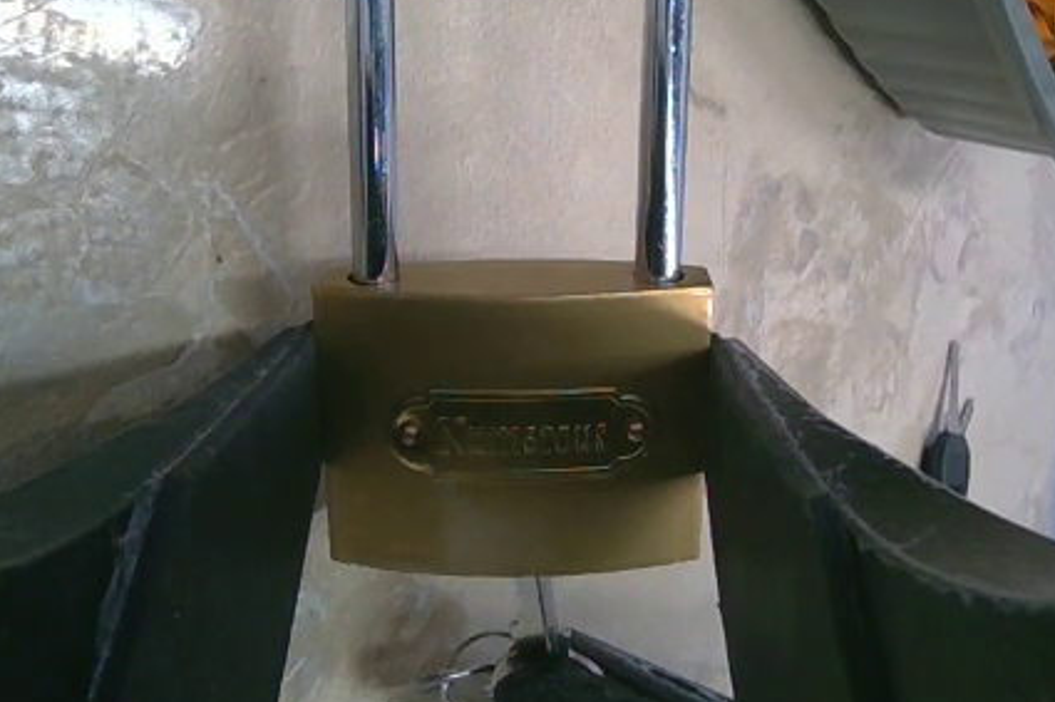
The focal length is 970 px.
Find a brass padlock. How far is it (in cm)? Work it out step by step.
Position in the image: (512, 405)
Edge pixels: (353, 167), (683, 167)
Size in pixels = 683 − 353 = 330 px
True size ≈ 4.5 cm
Distance from the camera = focal length × true size ÷ size in pixels = 970 × 4.5 ÷ 330 = 13.2 cm
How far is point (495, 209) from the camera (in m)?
0.18
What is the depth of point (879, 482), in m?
0.09
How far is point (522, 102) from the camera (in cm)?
18.4
